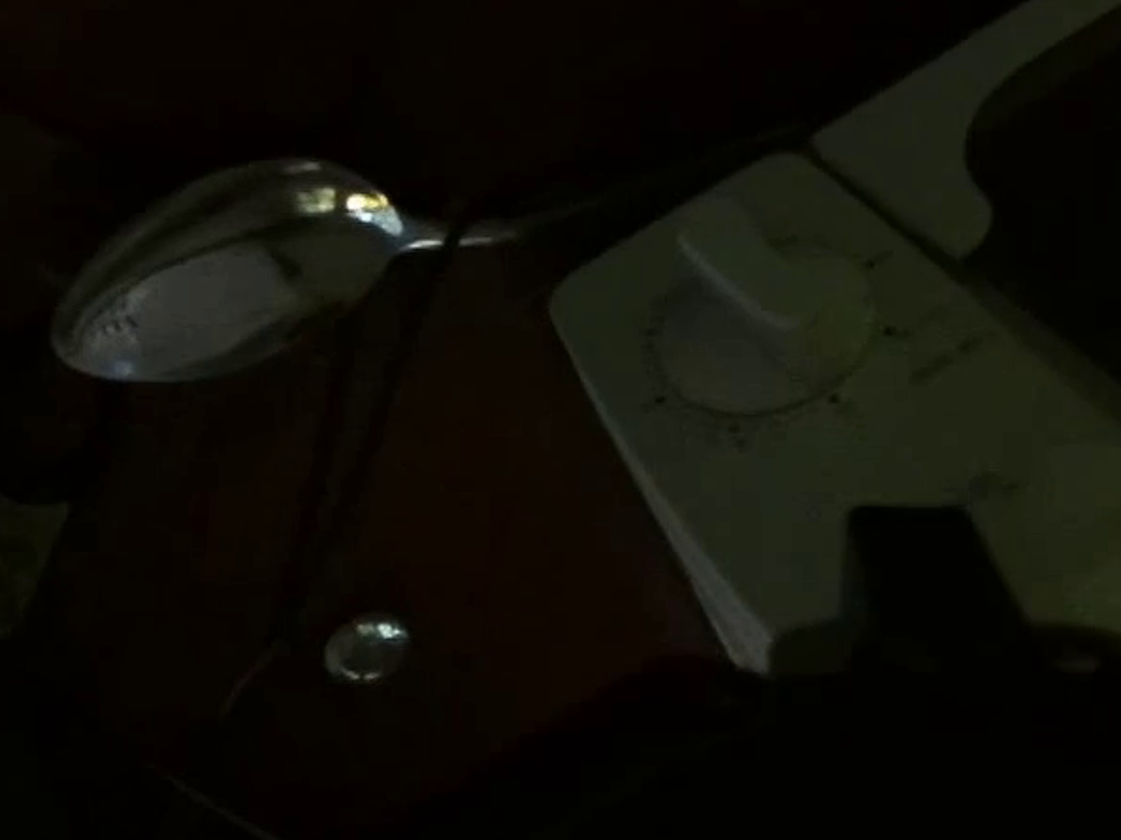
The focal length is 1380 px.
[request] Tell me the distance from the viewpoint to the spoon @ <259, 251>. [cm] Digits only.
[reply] 23.7
